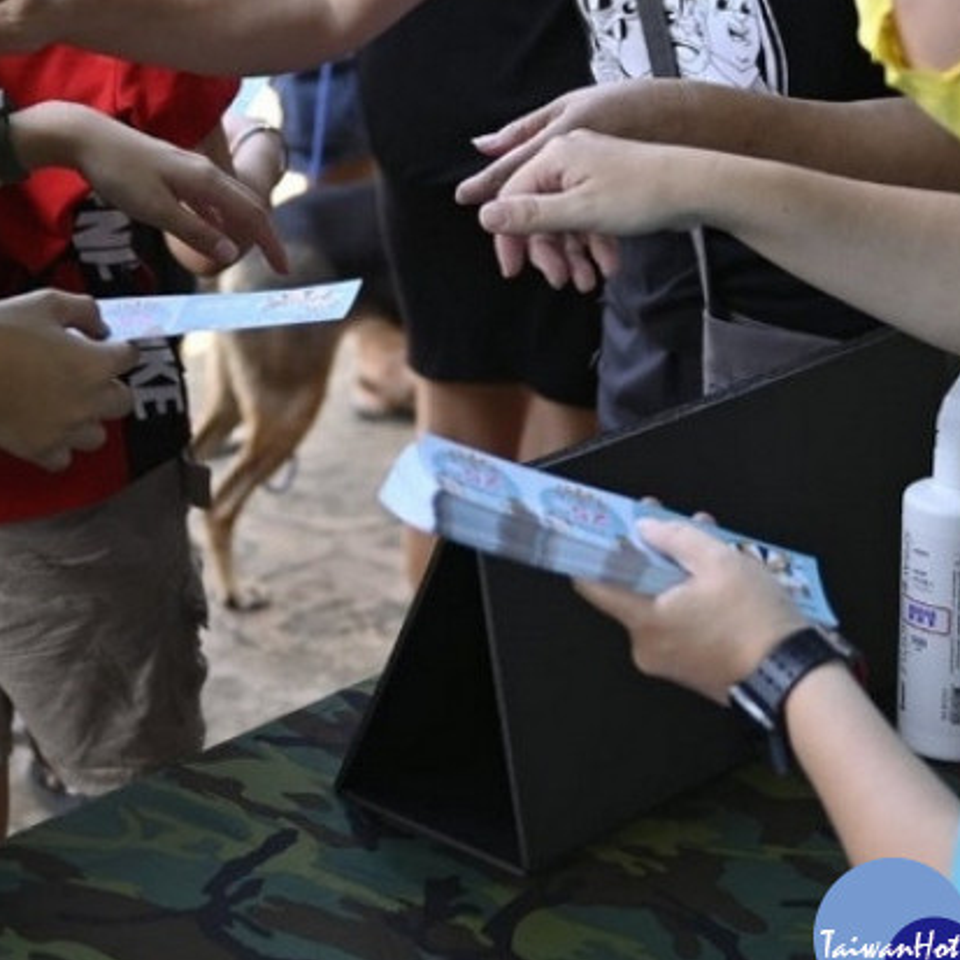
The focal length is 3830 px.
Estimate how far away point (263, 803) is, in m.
1.937
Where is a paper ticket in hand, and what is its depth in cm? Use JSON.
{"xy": [563, 521], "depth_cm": 181.0}
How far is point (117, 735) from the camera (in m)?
2.600
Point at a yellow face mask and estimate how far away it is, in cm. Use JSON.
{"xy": [891, 45], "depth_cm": 178.9}
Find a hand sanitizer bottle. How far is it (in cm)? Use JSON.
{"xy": [944, 579], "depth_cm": 192.9}
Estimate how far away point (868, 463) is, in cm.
202.0
